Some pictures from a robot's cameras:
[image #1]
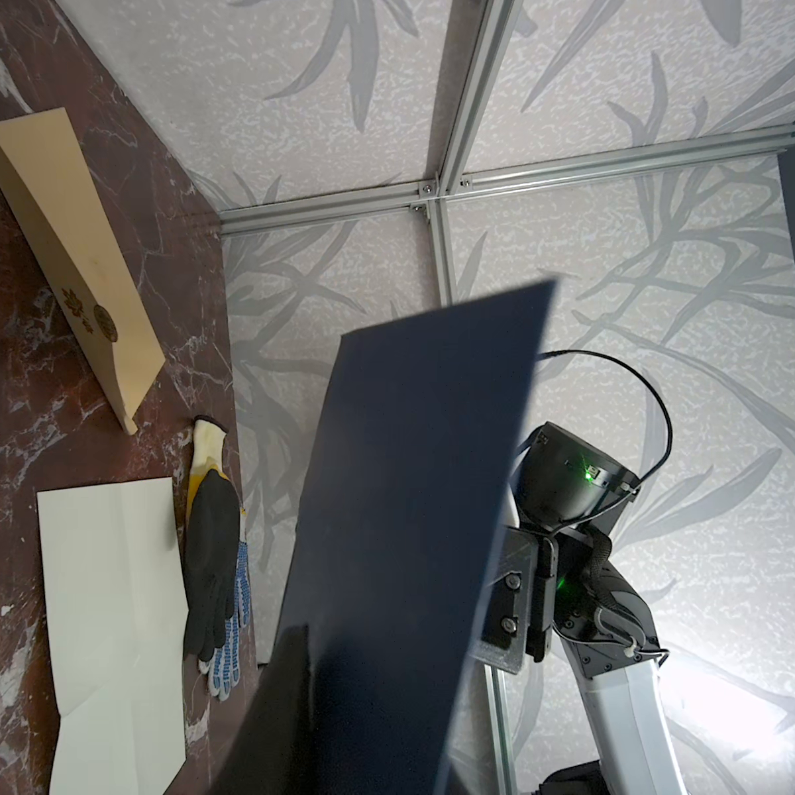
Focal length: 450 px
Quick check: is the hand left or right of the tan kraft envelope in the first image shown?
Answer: Right
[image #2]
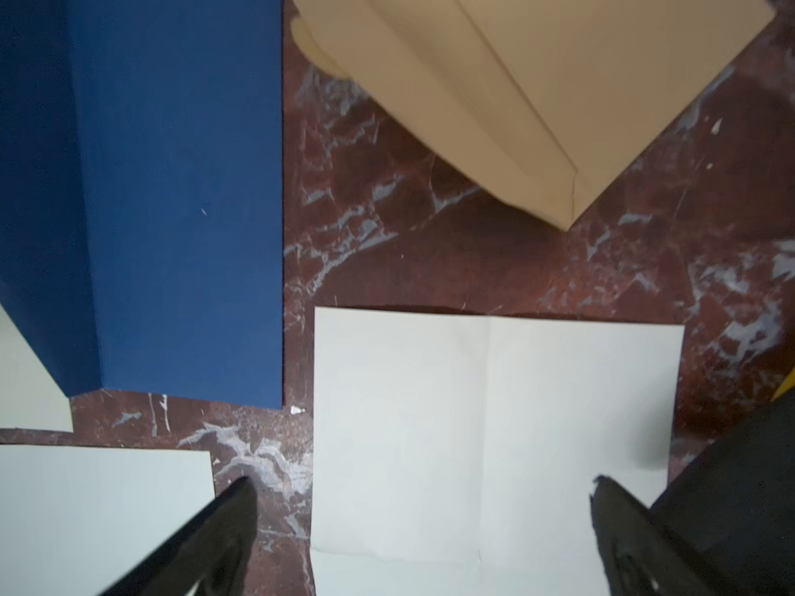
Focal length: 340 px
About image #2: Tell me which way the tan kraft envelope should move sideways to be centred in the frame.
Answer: Left
